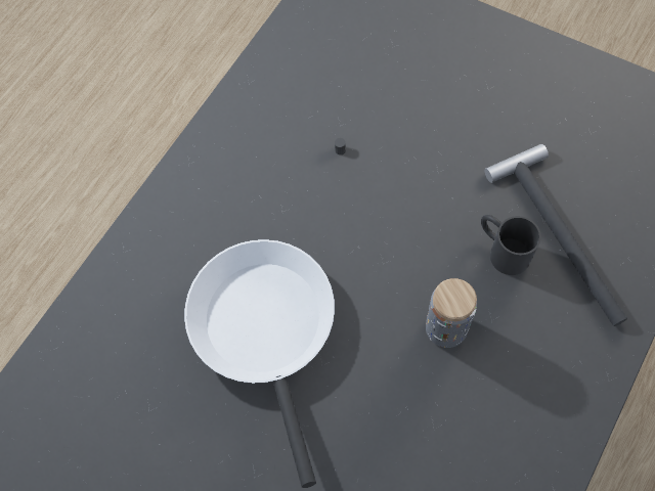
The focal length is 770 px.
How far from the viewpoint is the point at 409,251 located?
129.7 cm

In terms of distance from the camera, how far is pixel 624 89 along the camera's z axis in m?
1.400

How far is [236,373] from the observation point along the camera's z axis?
120.0 centimetres

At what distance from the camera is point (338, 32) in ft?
4.882

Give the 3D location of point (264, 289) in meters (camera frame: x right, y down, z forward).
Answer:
(-0.105, 0.074, 1.279)

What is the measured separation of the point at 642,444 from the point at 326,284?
47.39 inches

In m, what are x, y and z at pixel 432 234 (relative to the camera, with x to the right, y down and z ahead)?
(0.178, -0.018, 1.306)

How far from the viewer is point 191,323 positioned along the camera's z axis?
122.9 centimetres

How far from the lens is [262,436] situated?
3.894 ft

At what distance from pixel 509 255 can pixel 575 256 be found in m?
0.129

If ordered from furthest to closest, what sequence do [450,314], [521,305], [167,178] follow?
[167,178] → [521,305] → [450,314]

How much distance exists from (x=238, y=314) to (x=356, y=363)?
21.0cm

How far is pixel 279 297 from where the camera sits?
4.175 ft

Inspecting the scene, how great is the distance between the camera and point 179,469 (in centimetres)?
117.4

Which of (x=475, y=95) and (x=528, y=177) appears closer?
(x=528, y=177)

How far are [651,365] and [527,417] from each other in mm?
1065

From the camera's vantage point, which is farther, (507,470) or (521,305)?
(521,305)
